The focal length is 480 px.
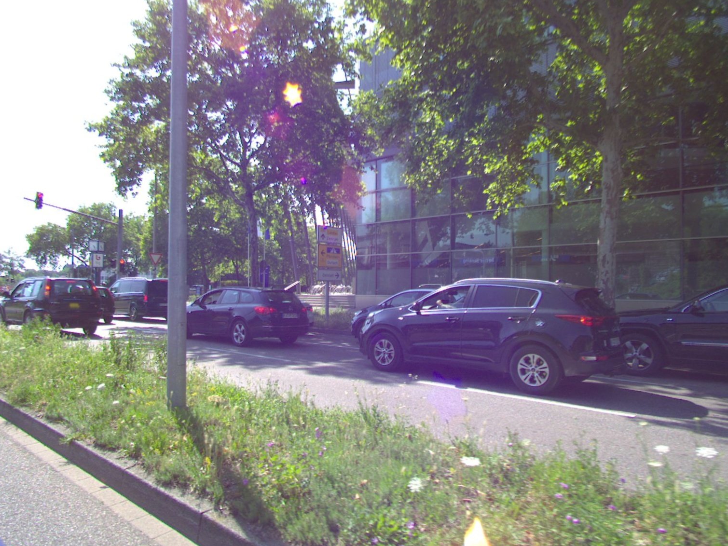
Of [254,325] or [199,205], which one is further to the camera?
[199,205]

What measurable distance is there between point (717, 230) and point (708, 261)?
1.20 meters

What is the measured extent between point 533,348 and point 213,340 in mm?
8799

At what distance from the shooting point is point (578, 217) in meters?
27.9

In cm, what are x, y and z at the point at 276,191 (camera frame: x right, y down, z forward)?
(-473, -429, 2568)

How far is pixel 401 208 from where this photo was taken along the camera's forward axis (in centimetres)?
3445

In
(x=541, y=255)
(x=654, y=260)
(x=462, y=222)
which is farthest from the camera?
(x=541, y=255)

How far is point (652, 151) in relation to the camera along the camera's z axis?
55.6ft

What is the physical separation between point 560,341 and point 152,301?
1820 cm

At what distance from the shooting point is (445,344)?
25.2 ft

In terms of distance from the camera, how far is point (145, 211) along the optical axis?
180 ft

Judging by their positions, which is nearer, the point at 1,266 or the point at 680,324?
the point at 680,324

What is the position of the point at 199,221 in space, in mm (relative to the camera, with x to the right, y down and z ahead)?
(-17578, -5299, 50536)

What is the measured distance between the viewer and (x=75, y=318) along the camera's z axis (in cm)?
1312

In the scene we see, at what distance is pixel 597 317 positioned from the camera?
21.6ft

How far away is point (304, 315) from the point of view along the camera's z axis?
12.3m

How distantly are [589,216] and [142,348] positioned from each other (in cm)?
2462

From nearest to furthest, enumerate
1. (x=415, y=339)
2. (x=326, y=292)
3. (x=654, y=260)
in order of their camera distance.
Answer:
(x=415, y=339)
(x=654, y=260)
(x=326, y=292)

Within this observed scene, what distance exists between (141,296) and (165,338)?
8.37 metres

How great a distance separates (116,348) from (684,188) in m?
25.3

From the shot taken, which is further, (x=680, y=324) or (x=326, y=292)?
(x=326, y=292)

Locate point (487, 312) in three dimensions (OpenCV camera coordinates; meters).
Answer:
(1.85, 0.58, 7.32)

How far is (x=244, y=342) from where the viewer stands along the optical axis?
11639mm
